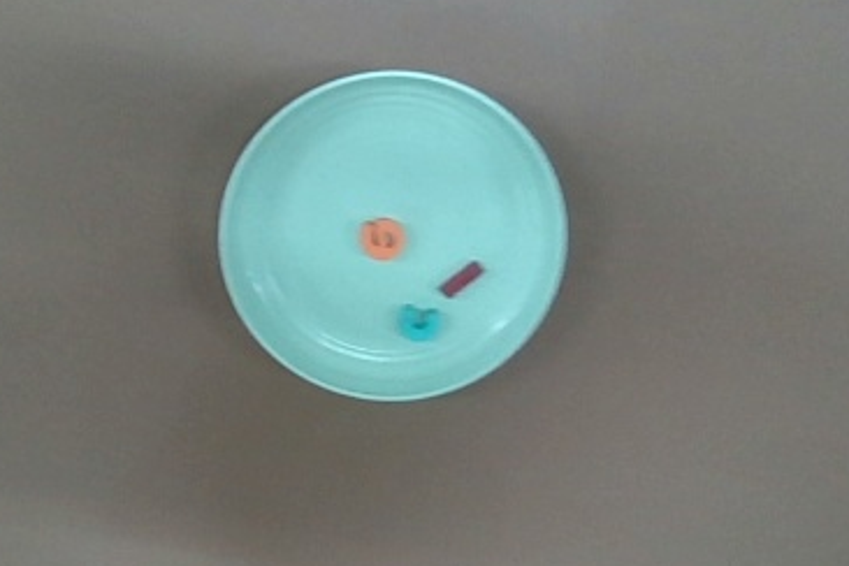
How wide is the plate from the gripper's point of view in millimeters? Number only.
199
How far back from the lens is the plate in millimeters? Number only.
535
